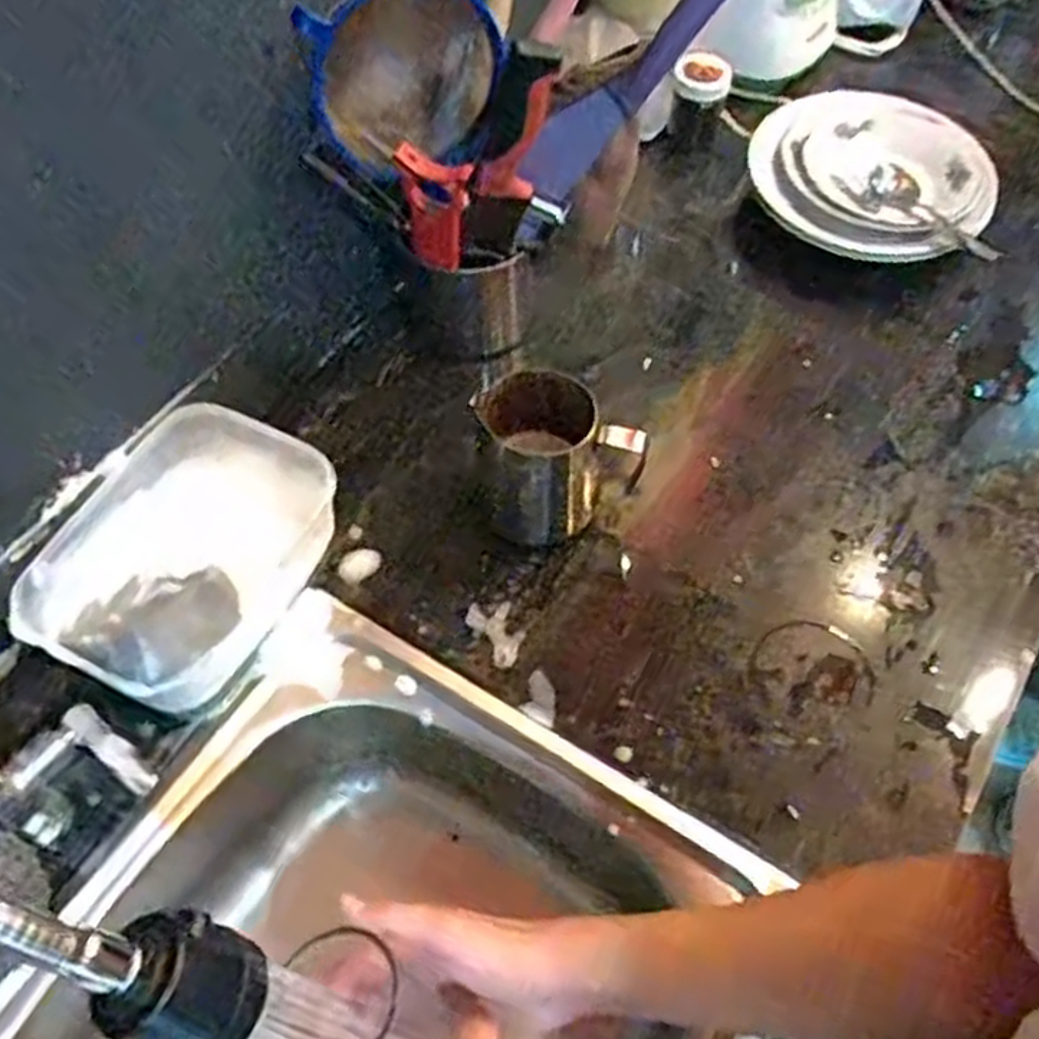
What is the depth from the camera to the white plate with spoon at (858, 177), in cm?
89.4
